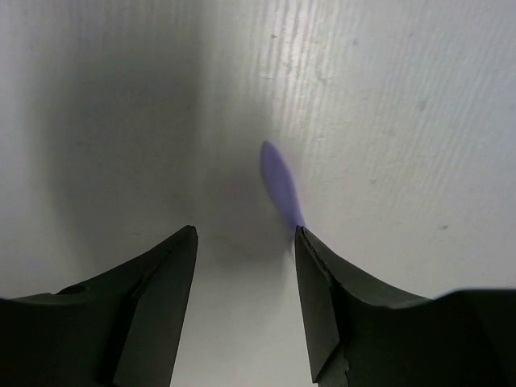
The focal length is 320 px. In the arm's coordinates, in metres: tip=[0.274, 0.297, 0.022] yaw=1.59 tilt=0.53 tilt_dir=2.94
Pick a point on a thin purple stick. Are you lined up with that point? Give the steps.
Thin purple stick: pixel (278, 181)
Going straight down, the gripper lands at: (243, 225)
Error right in the image ~ 0.017 m
Error up in the image ~ 0.023 m
Image right, in the arm's axes = (cos(yaw), sin(yaw)) = (cos(1.59), sin(1.59)) = (-0.019, 1.000)
Image up, in the arm's axes = (-sin(yaw), cos(yaw)) = (-1.000, -0.019)
Move = error right * image right + error up * image up = 0.017 * (-0.019, 1.000) + 0.023 * (-1.000, -0.019) = (-0.023, 0.017) m
New position = tip + move = (0.274, 0.297) + (-0.023, 0.017) = (0.251, 0.314) m
Length of the move = sqrt((-0.023)**2 + 0.017**2) = 0.029 m
Lined up (within 0.02 m)? 0.029 >= 0.02, so no
